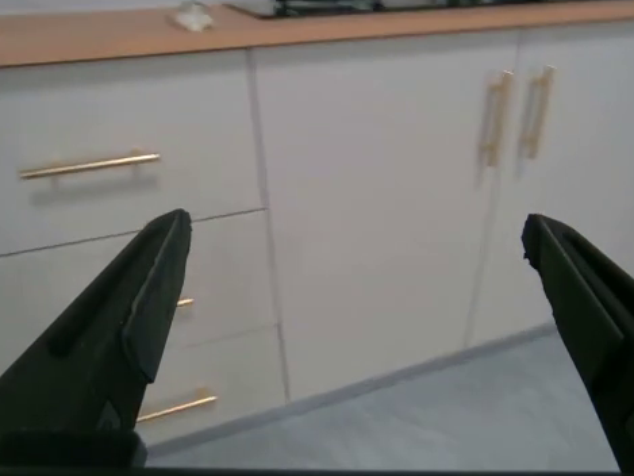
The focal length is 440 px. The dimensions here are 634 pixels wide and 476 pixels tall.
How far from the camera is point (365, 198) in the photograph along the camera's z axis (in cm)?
73.7

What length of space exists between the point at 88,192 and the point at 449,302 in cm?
73.4

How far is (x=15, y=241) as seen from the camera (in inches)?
22.95

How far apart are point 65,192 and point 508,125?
67.8cm

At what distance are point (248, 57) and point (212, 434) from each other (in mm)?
769

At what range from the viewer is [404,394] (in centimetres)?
102.6

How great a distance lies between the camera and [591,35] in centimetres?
69.1

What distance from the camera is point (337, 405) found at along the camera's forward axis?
1010 mm

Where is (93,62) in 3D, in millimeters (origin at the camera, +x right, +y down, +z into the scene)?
(-253, -199, 503)

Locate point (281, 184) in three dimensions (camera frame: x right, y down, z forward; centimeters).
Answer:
(-5.3, -8.1, 67.2)

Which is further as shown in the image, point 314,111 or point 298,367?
point 298,367

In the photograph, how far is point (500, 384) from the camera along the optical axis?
1.037 metres

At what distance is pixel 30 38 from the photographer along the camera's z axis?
472mm

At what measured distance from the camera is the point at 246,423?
968 mm

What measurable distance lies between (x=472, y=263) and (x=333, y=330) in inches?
12.71

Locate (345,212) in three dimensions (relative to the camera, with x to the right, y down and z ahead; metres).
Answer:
(0.047, -0.042, 0.740)

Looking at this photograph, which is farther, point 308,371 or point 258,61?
point 308,371

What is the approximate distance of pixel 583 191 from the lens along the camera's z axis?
90.2cm

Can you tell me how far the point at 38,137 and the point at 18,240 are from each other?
0.485 feet

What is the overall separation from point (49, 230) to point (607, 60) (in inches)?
35.69
